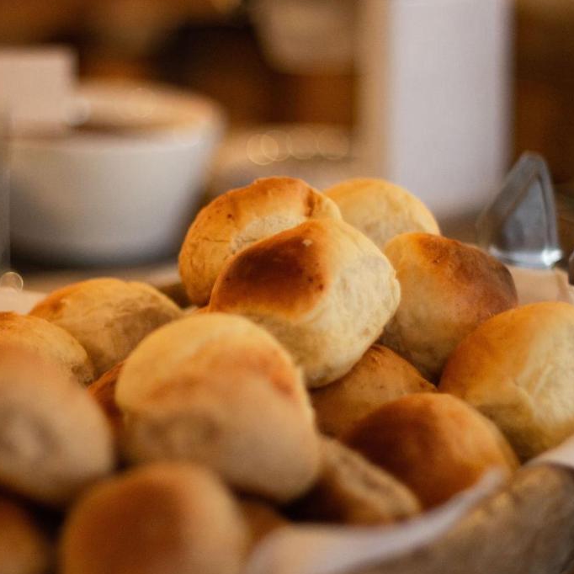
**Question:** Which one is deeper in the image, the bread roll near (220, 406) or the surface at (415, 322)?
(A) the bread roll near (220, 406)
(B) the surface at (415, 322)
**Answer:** B

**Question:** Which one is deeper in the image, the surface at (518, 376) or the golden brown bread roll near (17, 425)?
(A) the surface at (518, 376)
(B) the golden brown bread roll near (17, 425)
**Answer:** A

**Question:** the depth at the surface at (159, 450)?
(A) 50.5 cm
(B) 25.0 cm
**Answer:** A

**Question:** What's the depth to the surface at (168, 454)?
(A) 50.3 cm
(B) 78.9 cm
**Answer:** A

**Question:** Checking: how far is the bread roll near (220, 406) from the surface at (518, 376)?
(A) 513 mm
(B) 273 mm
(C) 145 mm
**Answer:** C

